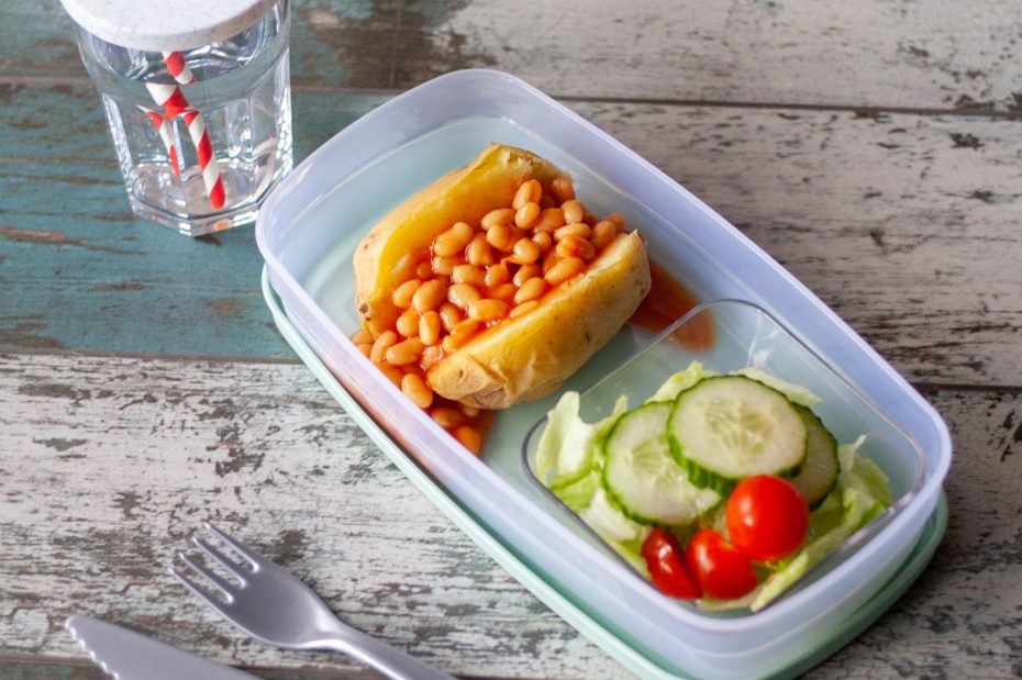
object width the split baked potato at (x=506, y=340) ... 94 mm
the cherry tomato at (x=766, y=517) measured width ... 27 mm
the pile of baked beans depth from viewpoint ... 716 mm
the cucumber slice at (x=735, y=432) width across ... 47 mm
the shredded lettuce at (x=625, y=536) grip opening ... 81 mm
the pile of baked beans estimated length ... 97 mm
